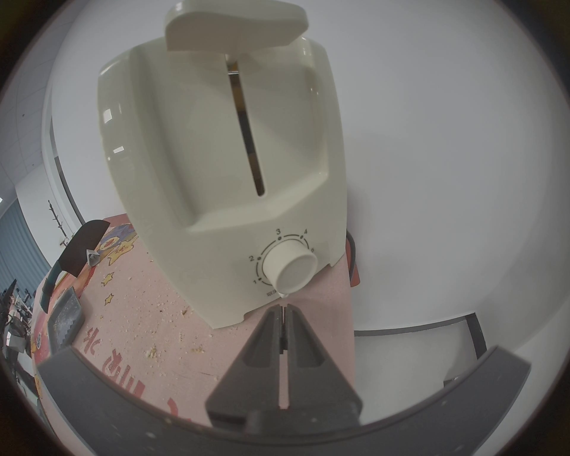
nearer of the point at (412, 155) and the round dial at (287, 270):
round dial at (287, 270)
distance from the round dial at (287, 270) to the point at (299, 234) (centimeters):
2
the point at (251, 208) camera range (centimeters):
7
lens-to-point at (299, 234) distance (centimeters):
9
